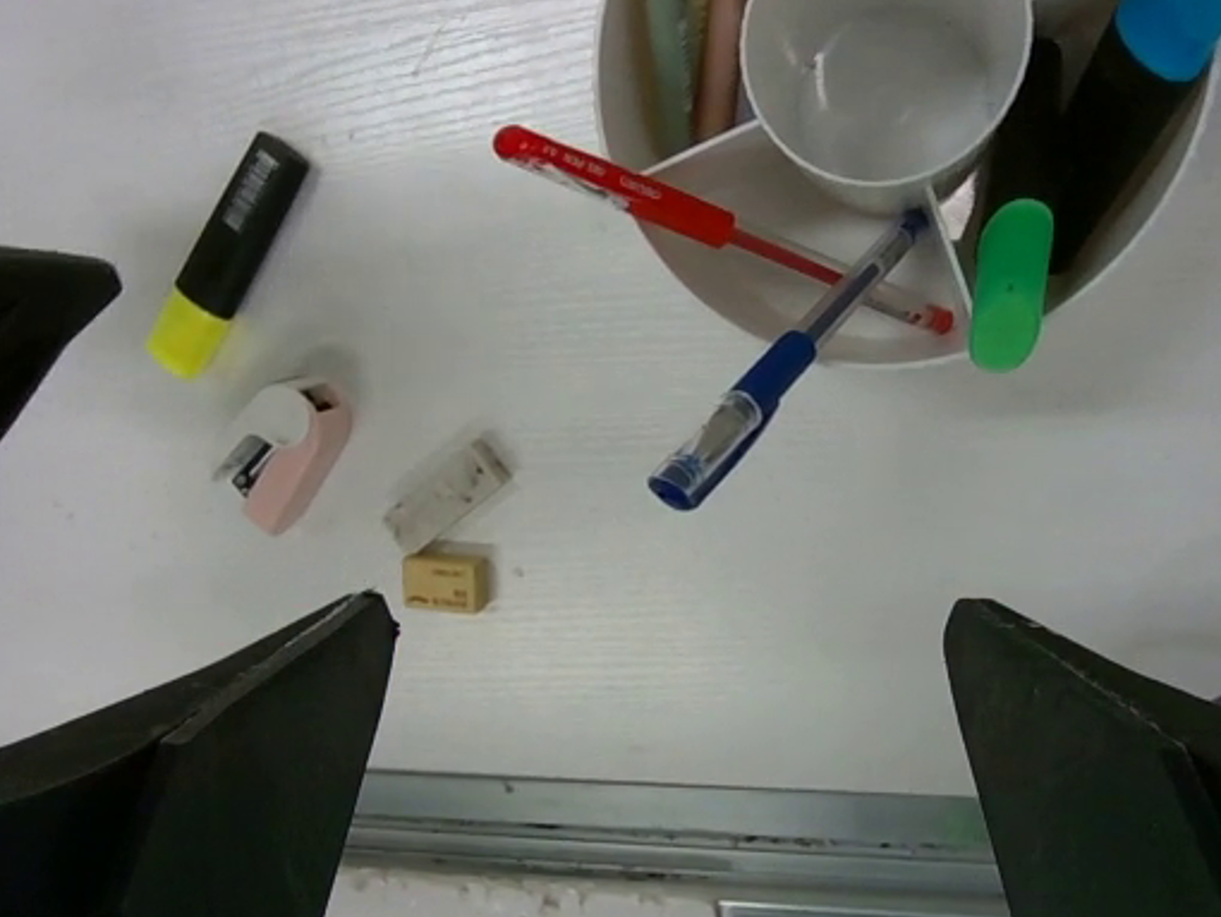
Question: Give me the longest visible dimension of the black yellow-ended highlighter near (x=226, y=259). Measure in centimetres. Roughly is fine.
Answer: 11 cm

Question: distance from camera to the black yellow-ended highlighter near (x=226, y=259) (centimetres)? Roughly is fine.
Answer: 37 cm

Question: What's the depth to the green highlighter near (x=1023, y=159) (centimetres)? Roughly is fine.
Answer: 24 cm

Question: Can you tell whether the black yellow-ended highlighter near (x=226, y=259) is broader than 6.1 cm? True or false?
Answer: false

